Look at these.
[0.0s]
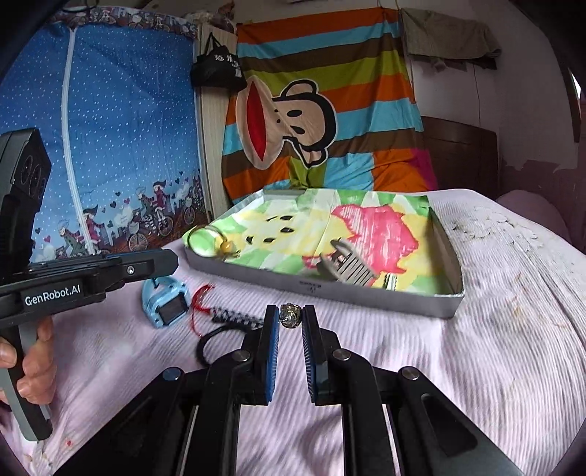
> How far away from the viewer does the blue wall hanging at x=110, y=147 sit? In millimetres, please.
approx. 601 mm
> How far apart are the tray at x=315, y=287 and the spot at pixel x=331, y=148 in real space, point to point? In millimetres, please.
approx. 1255 mm
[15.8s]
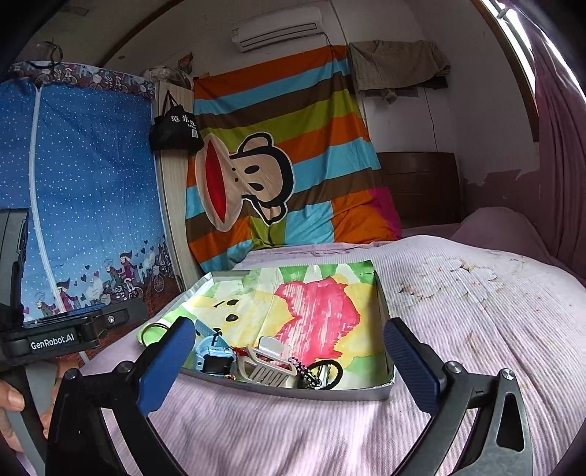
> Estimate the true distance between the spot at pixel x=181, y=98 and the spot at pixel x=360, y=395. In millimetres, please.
approx. 1809 mm
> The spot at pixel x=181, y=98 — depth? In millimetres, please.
approx. 1184 mm
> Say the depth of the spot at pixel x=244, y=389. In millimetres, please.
approx. 223 mm
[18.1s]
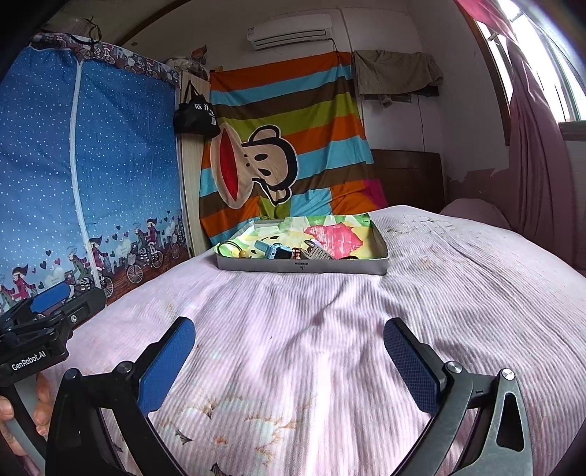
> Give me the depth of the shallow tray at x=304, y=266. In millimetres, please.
approx. 415 mm
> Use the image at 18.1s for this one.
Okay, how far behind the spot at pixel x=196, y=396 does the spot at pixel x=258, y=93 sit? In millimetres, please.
approx. 1352 mm
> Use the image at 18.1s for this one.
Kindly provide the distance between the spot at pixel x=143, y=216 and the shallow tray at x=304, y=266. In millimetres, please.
approx. 936 mm
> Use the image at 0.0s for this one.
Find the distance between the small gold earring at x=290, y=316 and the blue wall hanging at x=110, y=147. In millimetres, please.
approx. 971 mm
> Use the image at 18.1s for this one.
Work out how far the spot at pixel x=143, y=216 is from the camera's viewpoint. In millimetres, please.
approx. 937 mm
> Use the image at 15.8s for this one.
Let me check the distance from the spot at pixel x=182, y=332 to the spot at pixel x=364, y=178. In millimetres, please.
approx. 1410 mm
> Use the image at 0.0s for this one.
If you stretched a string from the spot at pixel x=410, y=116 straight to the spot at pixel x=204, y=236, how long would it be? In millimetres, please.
approx. 1441 mm
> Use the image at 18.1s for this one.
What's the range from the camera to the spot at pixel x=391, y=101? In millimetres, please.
approx. 1346 mm
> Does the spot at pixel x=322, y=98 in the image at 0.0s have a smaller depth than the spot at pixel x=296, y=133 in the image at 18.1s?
yes
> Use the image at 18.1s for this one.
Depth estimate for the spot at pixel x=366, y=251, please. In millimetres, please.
approx. 488 mm
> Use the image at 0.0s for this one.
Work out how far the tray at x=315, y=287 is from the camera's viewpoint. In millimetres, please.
approx. 224 mm
